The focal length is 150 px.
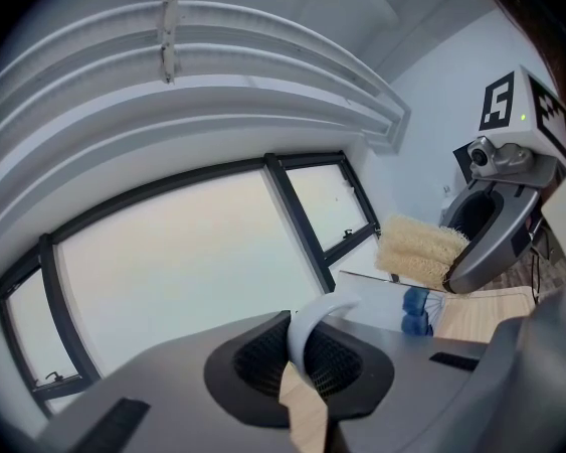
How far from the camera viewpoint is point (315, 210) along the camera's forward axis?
1182mm

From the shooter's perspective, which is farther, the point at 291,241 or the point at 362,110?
the point at 362,110

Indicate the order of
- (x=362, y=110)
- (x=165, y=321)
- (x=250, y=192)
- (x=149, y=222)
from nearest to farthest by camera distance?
(x=165, y=321)
(x=149, y=222)
(x=250, y=192)
(x=362, y=110)

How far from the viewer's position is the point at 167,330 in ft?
1.930

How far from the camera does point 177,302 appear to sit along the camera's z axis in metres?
0.662

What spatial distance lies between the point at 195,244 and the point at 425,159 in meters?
2.550

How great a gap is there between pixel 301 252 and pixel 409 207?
1618 mm

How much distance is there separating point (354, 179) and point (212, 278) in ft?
5.007

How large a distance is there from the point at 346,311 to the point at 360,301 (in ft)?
0.037

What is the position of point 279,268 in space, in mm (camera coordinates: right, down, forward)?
(-21, 270, 961)

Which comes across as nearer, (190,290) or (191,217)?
(190,290)

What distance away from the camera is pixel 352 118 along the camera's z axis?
1290 mm

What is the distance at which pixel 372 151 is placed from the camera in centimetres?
127.5

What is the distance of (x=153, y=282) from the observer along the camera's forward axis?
2.110 feet

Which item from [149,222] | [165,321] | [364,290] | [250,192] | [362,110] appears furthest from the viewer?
[362,110]

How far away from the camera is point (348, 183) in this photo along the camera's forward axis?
1478mm

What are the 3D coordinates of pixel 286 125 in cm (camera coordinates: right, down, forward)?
(1.4, -65.1, 89.3)

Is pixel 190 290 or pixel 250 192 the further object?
pixel 250 192

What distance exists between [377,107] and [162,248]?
2243 millimetres

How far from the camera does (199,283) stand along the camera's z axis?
741mm

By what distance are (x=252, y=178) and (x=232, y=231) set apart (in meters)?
0.415

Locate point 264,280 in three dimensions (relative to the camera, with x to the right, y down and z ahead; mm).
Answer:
(-113, 328, 894)

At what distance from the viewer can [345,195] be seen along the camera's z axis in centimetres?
140.2
